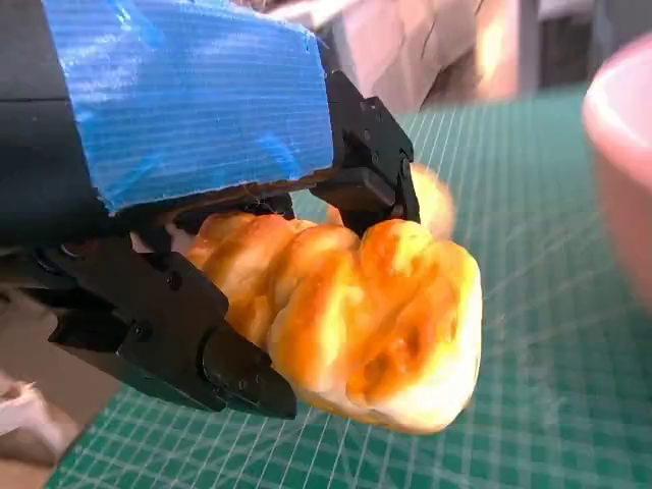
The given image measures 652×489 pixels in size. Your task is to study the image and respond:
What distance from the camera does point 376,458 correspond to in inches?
6.09

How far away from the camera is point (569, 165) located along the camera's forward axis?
0.915 feet

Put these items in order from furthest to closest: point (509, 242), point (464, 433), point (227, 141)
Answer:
point (509, 242)
point (464, 433)
point (227, 141)

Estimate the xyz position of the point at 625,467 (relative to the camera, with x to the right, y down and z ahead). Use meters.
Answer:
(0.100, 0.073, 0.132)

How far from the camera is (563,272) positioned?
0.670 ft

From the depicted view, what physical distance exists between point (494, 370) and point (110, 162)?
16.8 cm

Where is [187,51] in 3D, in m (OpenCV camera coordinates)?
(-0.021, -0.030, 0.061)

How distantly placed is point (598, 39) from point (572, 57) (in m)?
0.197

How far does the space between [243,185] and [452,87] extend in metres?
2.512

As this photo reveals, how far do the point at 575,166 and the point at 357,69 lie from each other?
4.182ft

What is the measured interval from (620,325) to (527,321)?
0.037 meters

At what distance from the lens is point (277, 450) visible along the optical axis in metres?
0.168

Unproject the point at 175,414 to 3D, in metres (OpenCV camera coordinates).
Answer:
(-0.074, 0.082, 0.196)

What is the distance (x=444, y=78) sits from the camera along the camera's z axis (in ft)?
7.947

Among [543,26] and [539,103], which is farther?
[543,26]

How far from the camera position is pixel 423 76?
2.082 m

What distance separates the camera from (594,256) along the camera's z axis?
8.18 inches

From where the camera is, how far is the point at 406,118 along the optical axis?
16.68 inches

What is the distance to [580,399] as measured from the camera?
0.499 ft

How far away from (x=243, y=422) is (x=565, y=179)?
0.250 m

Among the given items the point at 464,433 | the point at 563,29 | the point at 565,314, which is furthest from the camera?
the point at 563,29

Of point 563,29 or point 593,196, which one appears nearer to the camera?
point 593,196

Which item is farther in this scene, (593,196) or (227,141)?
(593,196)
